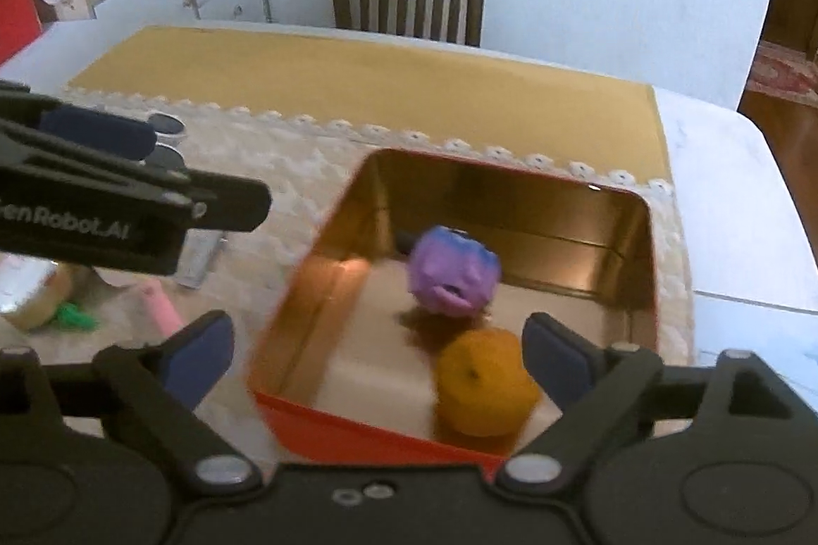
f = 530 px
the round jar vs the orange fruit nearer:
the orange fruit
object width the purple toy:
5.0 cm
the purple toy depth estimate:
26.6 cm
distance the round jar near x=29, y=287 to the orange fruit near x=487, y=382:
28.7 cm
